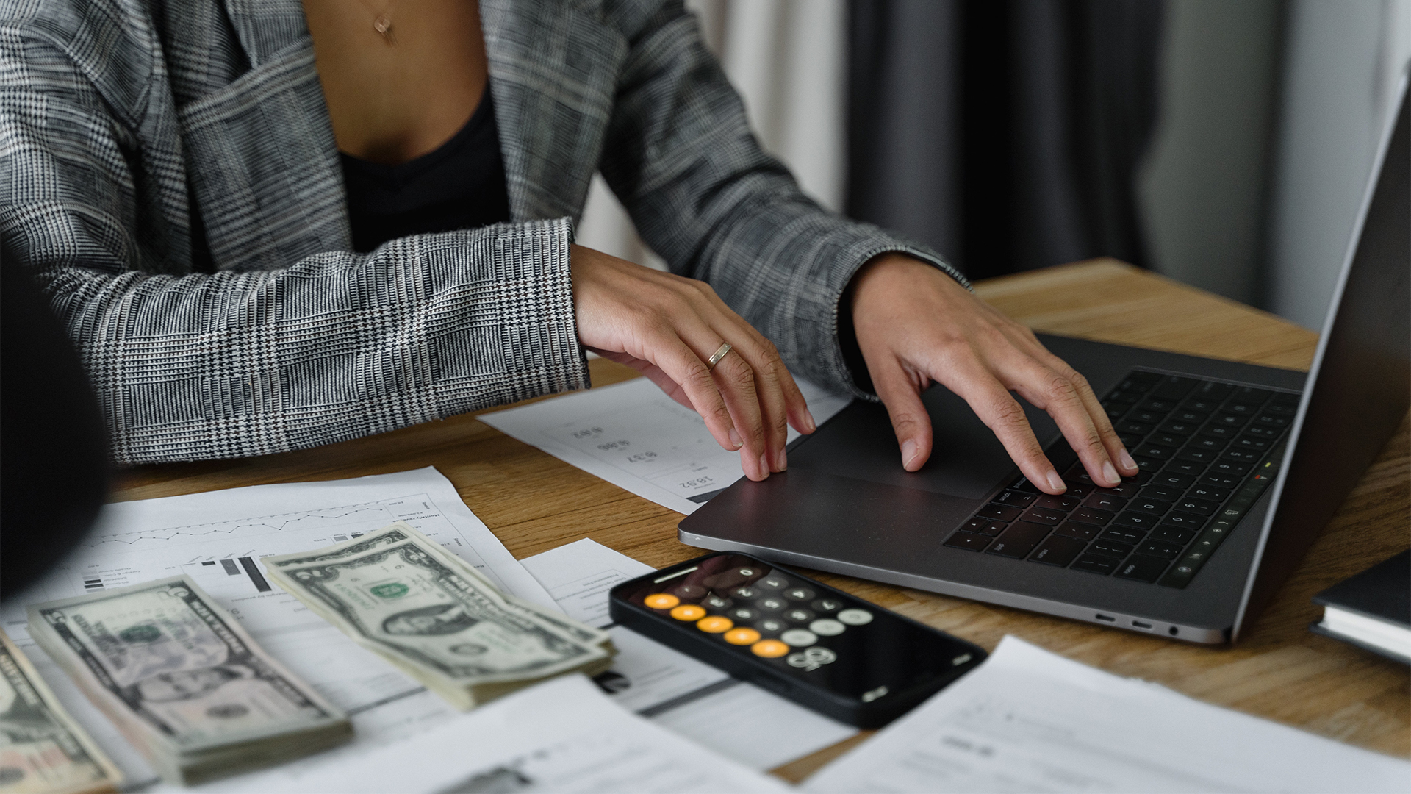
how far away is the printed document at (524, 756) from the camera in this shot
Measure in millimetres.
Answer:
570
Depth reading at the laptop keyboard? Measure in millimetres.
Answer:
739
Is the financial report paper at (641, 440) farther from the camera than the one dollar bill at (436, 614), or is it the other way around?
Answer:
financial report paper
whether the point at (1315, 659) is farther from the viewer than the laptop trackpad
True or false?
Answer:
False.
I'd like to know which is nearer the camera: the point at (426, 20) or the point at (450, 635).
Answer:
point at (450, 635)
